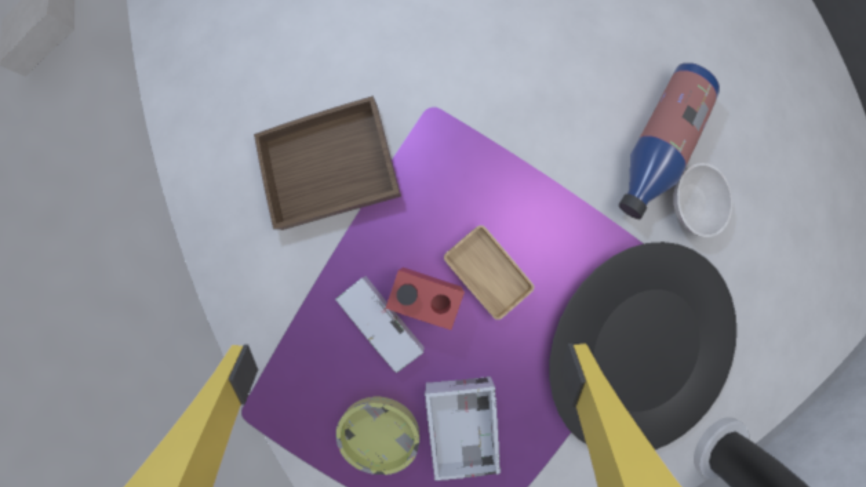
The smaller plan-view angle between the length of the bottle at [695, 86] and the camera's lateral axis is 55°.
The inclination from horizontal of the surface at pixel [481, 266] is 0°.
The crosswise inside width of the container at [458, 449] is 6.3 centimeters.
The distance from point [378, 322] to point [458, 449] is 17.9 centimeters.
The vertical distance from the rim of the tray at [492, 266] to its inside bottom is 1.4 centimeters.
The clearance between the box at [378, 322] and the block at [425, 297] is 0.5 centimeters.
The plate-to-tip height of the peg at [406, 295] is 1.5 centimeters.
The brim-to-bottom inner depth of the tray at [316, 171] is 2.6 centimeters.
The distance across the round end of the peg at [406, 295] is 1.9 centimeters.
